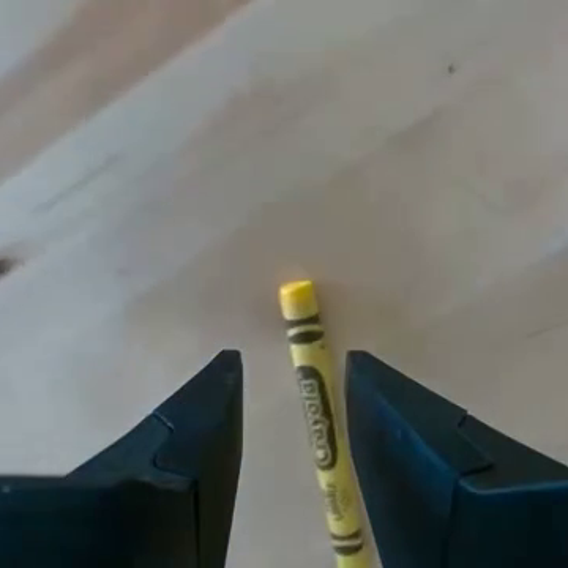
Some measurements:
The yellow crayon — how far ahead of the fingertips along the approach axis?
2.2 centimeters
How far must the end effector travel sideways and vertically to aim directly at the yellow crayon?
0.2 centimeters right, then 0.8 centimeters up
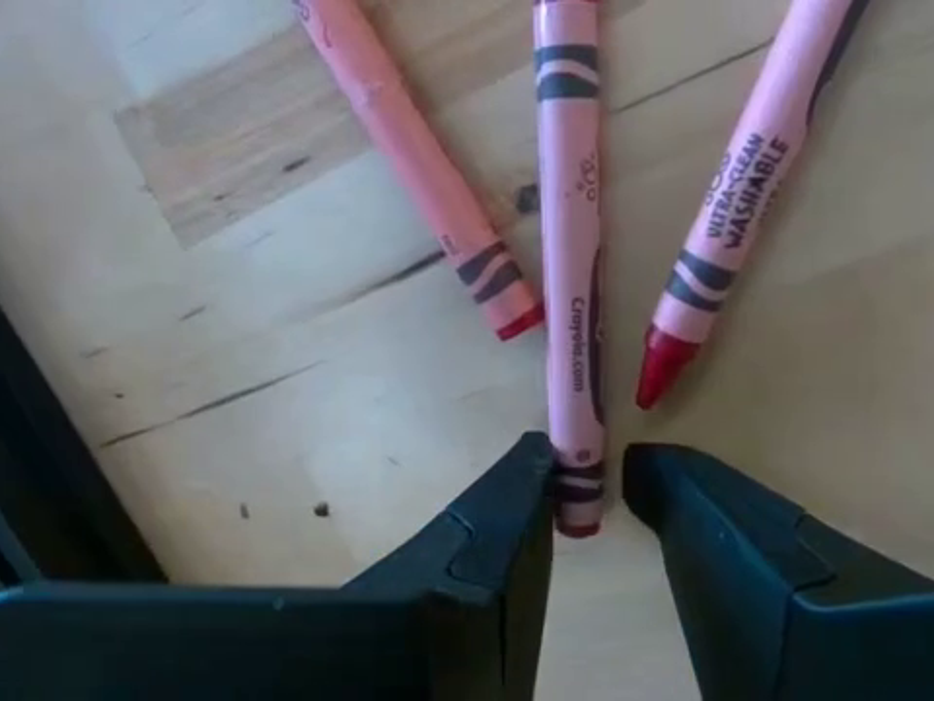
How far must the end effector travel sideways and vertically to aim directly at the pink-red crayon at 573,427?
0.8 centimeters left, then 1.2 centimeters up
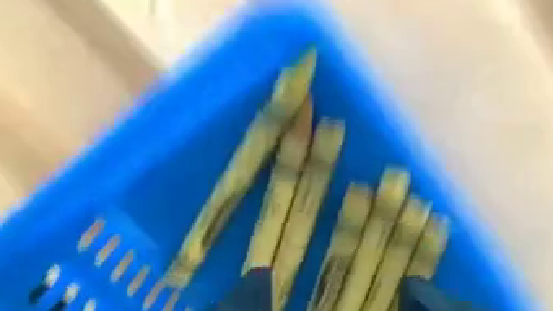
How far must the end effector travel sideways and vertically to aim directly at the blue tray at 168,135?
4.7 centimeters left, then 2.2 centimeters up
